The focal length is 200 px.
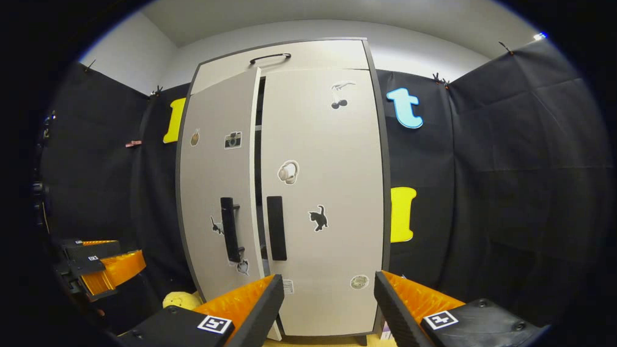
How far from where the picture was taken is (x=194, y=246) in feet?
1.324

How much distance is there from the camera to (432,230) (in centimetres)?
89.6

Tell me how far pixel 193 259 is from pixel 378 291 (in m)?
0.490

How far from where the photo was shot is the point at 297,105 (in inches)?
16.54

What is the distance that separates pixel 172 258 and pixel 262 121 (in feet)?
3.344

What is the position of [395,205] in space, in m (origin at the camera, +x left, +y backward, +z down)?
(-0.440, -0.915, 0.181)

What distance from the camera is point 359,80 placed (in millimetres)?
418

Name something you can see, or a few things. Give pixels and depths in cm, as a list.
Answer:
- tall pale shoe cabinet [322,116]: 41.4 cm

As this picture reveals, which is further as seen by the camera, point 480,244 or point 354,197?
point 480,244

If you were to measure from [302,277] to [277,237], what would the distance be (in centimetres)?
12.2

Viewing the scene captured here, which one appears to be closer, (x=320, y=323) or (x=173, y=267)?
(x=320, y=323)

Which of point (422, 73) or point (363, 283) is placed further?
point (422, 73)

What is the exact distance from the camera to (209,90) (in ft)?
1.366

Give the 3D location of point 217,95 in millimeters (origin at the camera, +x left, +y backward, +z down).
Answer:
(215, -396, -211)

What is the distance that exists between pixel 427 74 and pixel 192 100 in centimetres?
136.5

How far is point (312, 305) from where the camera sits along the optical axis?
37.6 cm

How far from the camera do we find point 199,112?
1.376ft

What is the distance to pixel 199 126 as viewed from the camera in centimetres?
41.3
